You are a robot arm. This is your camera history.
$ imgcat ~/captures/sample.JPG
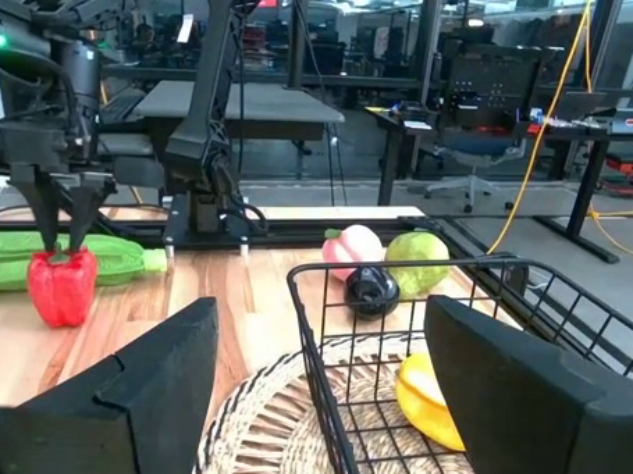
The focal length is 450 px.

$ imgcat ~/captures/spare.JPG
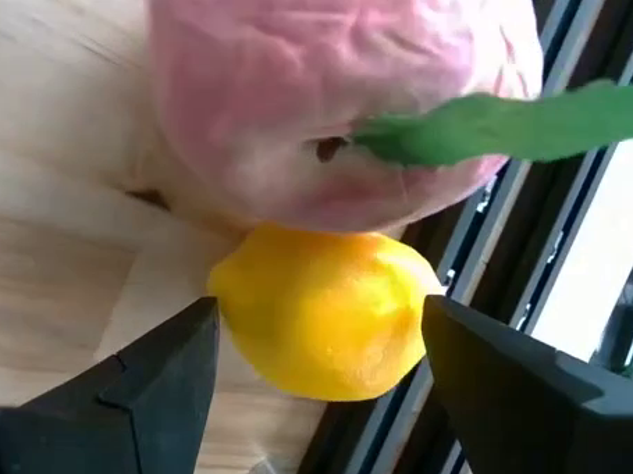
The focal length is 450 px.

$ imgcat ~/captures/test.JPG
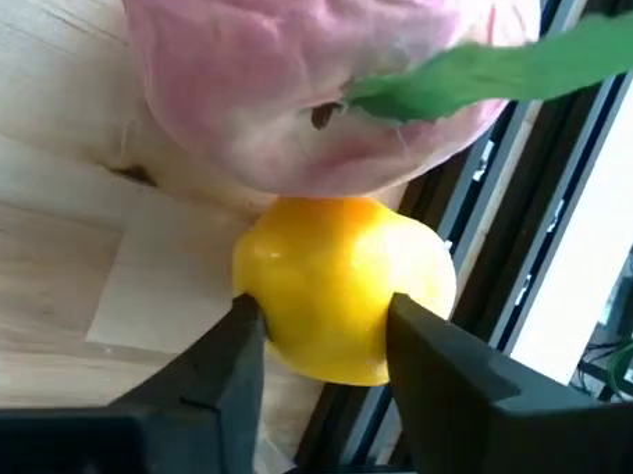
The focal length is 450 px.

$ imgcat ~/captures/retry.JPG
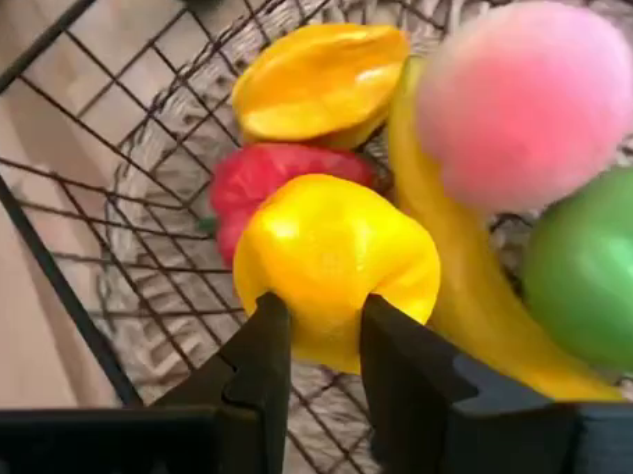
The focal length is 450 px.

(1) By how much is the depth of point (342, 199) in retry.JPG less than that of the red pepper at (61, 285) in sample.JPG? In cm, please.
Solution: 31.0
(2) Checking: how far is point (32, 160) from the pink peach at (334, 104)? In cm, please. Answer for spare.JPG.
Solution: 7.1
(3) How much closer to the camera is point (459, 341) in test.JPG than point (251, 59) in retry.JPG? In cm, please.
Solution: 21.7
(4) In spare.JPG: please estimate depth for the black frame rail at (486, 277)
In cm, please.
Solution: 18.1
